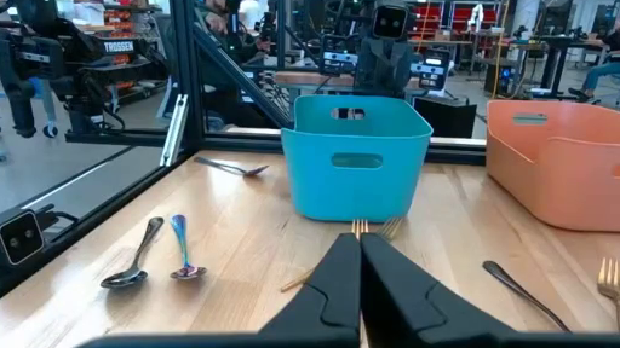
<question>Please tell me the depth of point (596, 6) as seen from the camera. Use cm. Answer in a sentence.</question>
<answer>It's roughly 417.8 centimetres from the lens.</answer>
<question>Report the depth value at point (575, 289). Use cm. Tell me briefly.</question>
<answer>Somewhere near 37.3 centimetres.</answer>
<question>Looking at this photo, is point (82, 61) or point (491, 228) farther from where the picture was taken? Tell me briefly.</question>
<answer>Probably point (82, 61).</answer>
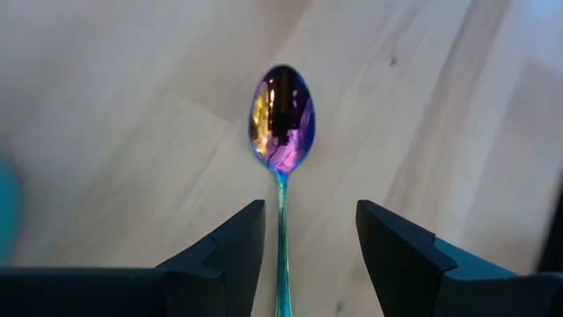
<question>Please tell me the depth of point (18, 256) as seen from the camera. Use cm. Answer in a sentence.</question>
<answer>It's roughly 14.2 centimetres from the lens.</answer>
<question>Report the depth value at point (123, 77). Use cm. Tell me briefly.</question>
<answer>Somewhere near 16.9 centimetres.</answer>
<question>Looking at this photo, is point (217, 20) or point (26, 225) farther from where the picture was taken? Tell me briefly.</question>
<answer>Probably point (217, 20).</answer>
